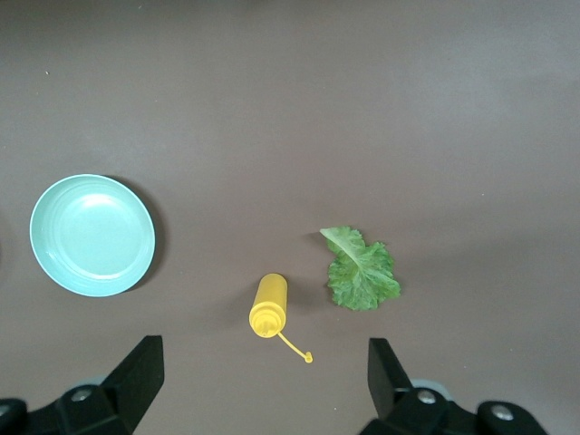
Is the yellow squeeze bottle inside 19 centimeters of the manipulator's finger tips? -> No
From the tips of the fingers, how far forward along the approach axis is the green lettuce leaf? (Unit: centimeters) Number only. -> 39.9
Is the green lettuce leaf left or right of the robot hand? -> right
